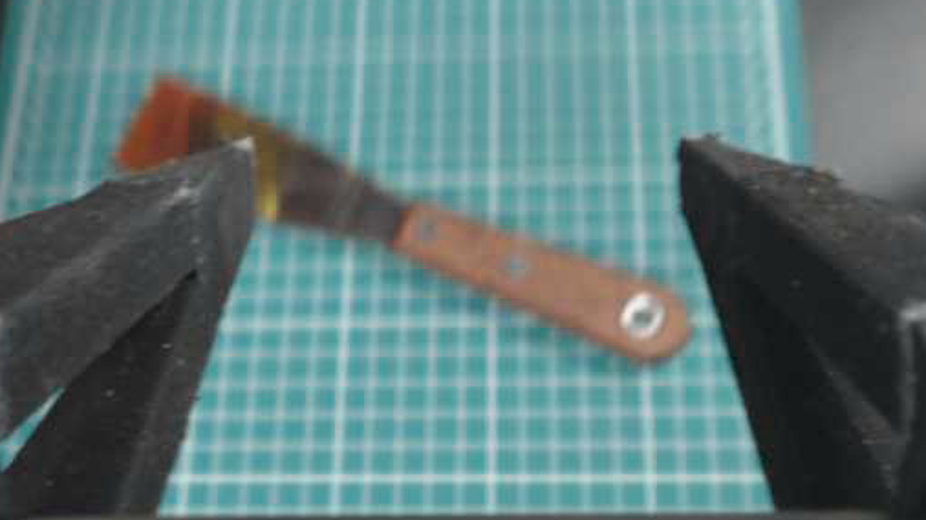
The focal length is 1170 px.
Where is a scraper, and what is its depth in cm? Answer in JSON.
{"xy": [476, 242], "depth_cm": 39.6}
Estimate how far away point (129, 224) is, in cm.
11.3
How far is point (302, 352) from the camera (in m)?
0.396
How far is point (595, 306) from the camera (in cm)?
38.0
